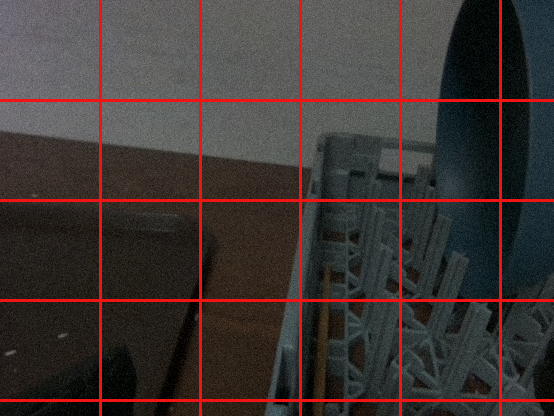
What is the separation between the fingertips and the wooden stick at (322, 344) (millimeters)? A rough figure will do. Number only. 209
